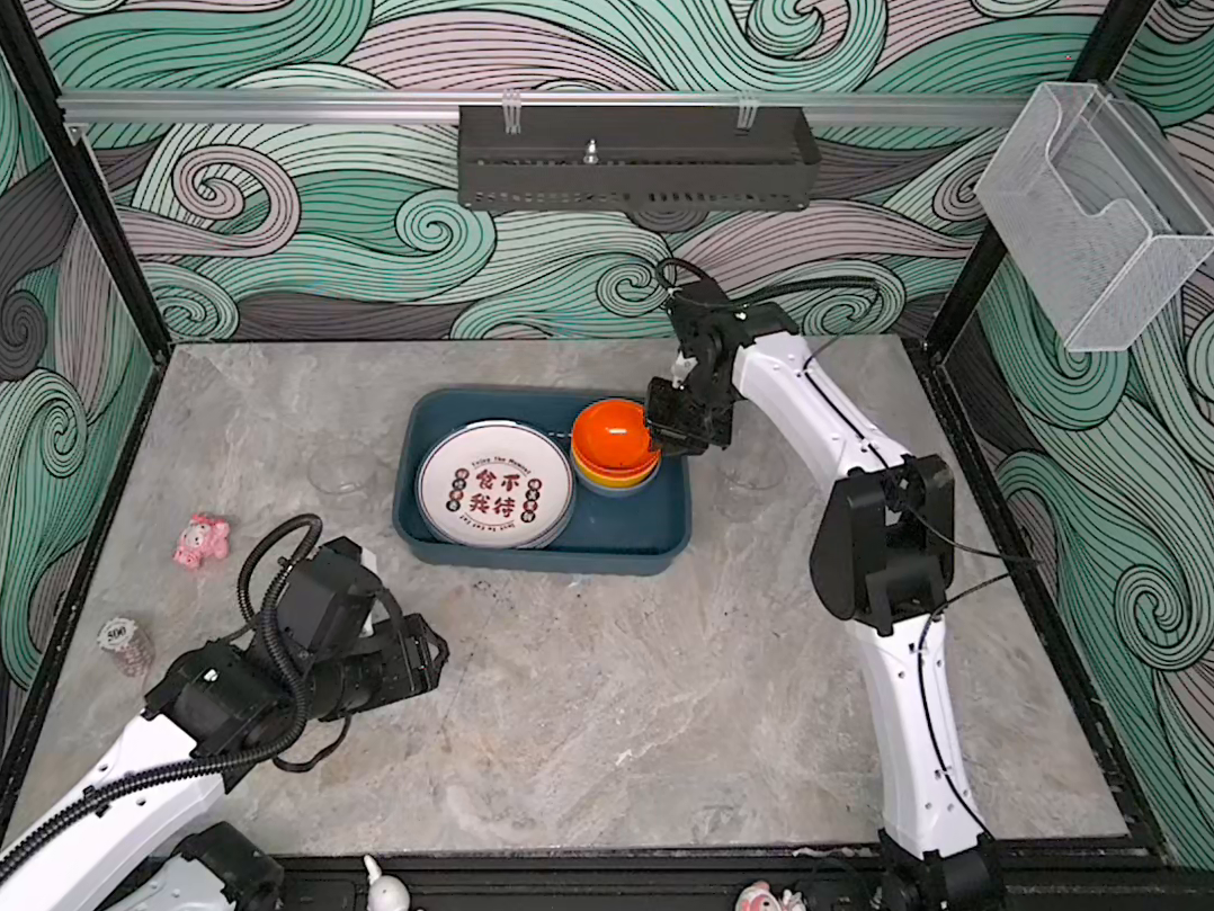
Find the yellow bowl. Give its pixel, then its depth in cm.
(604, 484), 102.4 cm
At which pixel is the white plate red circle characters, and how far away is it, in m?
(499, 484), 1.044 m
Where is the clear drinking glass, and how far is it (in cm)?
(344, 480), 104.6 cm
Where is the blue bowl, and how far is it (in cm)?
(592, 487), 102.7 cm
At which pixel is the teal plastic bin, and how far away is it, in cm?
(485, 475), 105.5 cm
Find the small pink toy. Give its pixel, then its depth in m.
(205, 536), 0.985 m
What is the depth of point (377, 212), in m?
1.130
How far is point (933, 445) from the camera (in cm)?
113.7
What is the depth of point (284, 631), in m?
0.582
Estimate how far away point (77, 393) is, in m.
1.065
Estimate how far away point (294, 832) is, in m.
0.804
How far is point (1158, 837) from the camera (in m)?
0.844
